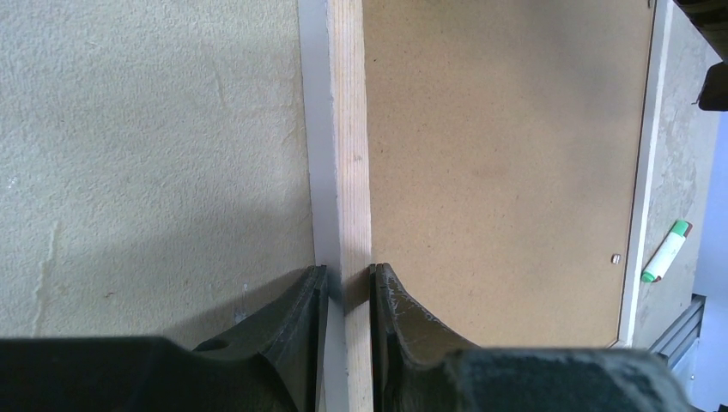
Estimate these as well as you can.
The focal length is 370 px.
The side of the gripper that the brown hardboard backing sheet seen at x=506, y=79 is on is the right.
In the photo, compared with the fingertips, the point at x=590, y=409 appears lower.
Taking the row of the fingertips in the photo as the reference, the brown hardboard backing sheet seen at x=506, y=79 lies above it.
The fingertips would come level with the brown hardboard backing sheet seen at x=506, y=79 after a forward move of 11 centimetres.
